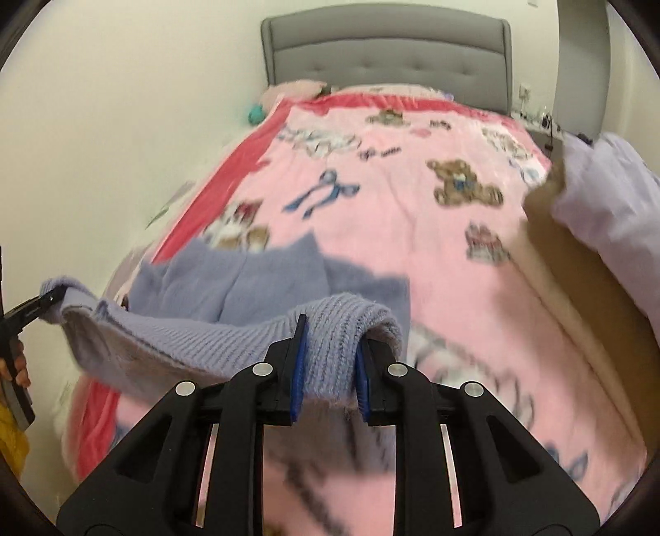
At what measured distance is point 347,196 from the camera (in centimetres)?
56.1

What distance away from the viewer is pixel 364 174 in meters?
0.62

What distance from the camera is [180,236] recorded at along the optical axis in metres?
0.55

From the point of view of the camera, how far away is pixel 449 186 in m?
0.55

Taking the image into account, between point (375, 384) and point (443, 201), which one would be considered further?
point (443, 201)

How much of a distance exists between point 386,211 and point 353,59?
1.24 meters

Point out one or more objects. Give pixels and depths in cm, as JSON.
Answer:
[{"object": "pink bear-print blanket", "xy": [413, 198], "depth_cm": 53.4}, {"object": "grey headboard", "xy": [388, 58], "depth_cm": 108.0}, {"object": "cardigan", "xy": [231, 289], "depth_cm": 35.7}]

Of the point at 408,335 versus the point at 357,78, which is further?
the point at 357,78

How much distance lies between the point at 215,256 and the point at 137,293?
0.573ft

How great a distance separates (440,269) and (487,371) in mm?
191

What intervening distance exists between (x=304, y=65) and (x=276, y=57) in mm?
216

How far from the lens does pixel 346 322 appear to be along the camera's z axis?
10.7cm

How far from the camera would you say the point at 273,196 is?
0.60 metres

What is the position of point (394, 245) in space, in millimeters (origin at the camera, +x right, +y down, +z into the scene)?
(120, -29, 453)

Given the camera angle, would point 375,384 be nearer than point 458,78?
Yes

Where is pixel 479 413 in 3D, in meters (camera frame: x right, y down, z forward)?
(0.043, 0.044, 0.053)

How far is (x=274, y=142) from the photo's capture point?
2.778ft

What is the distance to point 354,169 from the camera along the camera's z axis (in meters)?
0.64
